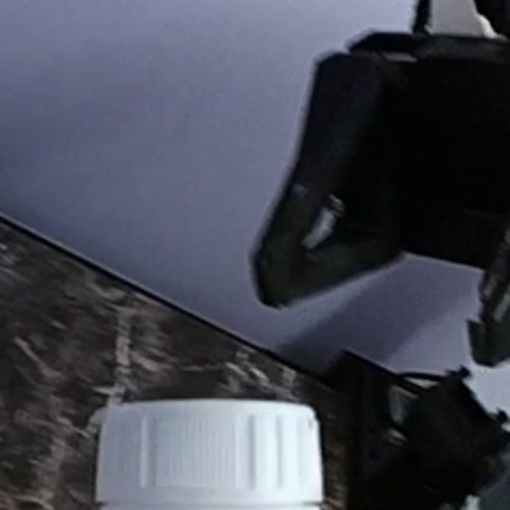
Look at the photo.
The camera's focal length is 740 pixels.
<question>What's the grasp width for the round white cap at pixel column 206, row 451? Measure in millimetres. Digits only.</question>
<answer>12</answer>
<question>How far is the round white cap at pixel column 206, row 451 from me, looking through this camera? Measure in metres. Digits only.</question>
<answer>0.086</answer>
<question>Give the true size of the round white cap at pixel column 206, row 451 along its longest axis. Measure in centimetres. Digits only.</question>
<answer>2.8</answer>
